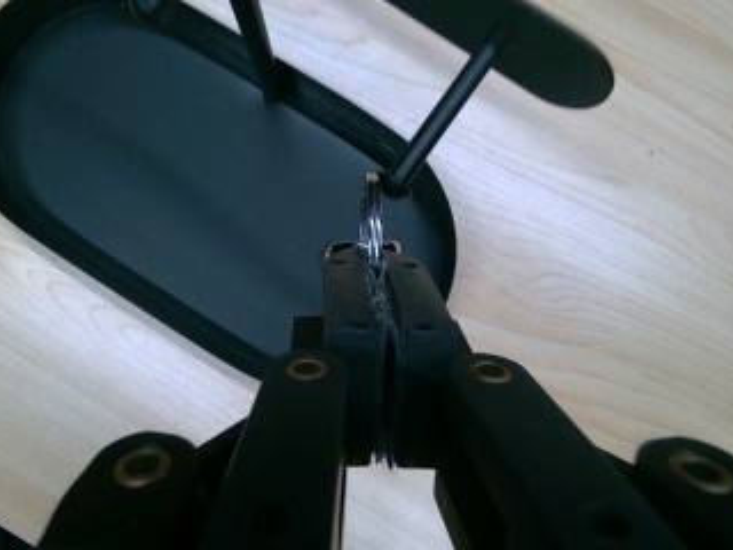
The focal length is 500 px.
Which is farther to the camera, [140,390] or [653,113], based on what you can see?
[653,113]

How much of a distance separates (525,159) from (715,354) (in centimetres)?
16.1

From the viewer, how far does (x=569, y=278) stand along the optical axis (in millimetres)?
304

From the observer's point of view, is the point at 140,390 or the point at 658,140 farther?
the point at 658,140

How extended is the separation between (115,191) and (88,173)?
0.020m

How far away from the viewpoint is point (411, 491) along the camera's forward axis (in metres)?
0.295

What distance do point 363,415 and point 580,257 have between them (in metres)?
0.259

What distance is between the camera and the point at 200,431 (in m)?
0.287

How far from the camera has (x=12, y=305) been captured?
0.283 meters

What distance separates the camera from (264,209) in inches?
11.57

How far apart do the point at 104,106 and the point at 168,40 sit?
56 millimetres

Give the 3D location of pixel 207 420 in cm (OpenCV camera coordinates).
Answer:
(-9.4, 8.6, 28.8)

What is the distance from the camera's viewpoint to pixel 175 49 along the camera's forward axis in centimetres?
29.1

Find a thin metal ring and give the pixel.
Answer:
[369,216]

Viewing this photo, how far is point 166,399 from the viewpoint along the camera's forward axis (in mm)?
287

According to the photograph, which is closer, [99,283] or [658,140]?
[99,283]

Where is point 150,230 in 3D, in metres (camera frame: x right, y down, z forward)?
(-0.130, -0.027, 0.290)

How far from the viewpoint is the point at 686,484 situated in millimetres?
58
